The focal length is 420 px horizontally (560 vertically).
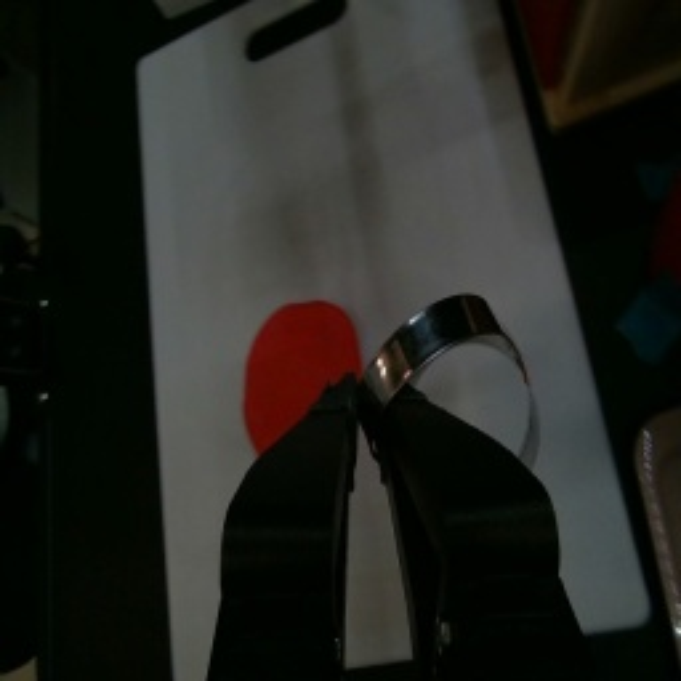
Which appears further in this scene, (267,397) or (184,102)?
(184,102)

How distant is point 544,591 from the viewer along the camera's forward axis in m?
0.07

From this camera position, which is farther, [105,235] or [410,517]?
[105,235]

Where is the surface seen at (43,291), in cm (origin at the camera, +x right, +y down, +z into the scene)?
(-23.8, -3.1, 33.4)

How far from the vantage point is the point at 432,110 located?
0.863 feet

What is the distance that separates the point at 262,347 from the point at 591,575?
200 millimetres

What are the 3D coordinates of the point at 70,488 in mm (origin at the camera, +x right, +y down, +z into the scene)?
(-192, 79, 297)

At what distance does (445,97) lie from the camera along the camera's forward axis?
26.2 centimetres

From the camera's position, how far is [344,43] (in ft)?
0.95

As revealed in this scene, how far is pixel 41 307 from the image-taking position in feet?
1.07

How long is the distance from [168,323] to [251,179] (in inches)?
3.79

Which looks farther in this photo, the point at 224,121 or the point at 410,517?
the point at 224,121

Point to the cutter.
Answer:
[440, 333]

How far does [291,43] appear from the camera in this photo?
0.30 meters

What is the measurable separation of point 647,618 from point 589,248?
0.14 metres

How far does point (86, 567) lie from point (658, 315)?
1.199ft

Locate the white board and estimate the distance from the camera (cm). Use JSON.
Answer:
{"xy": [320, 190], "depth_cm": 27.7}

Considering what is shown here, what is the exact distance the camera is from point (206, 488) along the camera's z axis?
0.27 meters

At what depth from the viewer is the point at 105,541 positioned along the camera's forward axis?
0.28 metres
